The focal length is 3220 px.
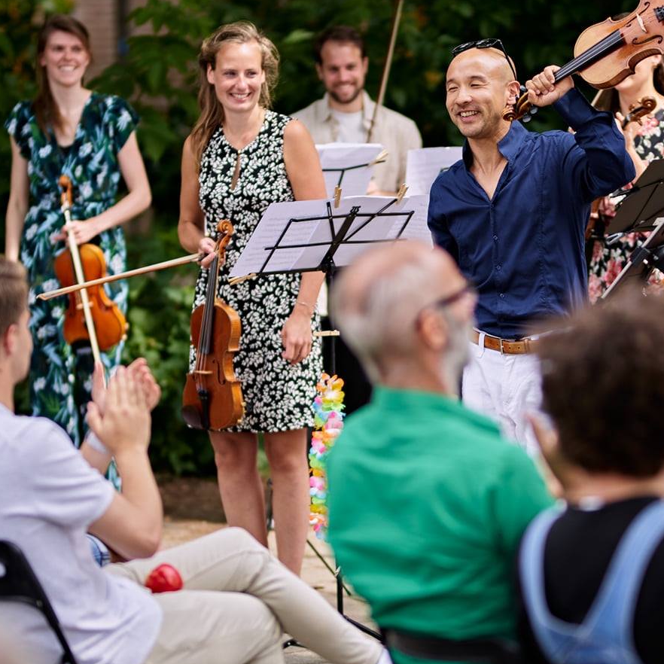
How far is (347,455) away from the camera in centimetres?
561

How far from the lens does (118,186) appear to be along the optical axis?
14.5 meters

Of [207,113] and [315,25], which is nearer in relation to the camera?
[207,113]

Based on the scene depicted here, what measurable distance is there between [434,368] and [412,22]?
13.3 metres

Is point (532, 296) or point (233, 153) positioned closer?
point (532, 296)

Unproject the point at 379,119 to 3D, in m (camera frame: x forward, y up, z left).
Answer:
(15.35, 1.01, -0.23)

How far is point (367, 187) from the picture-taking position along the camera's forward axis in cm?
1303

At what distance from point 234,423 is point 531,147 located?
5.76ft

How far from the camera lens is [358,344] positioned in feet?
18.3

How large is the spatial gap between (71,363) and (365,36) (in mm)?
5614

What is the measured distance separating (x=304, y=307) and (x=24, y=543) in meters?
4.85

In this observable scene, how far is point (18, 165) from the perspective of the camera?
46.2 ft

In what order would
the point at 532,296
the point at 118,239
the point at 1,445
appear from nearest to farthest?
the point at 1,445
the point at 532,296
the point at 118,239

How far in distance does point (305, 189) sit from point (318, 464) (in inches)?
47.5

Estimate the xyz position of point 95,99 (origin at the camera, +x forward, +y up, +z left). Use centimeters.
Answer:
(1399, 101, 102)

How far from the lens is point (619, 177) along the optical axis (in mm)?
9339

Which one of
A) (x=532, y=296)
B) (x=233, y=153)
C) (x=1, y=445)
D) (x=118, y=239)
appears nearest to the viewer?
(x=1, y=445)

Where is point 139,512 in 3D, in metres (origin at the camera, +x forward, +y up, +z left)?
(6.52, -0.36, 0.39)

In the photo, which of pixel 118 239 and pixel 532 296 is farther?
pixel 118 239

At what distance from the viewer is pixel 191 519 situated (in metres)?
16.1

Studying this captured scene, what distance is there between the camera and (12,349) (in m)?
6.48

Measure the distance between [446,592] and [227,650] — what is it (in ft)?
5.29

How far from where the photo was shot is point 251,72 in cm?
1120
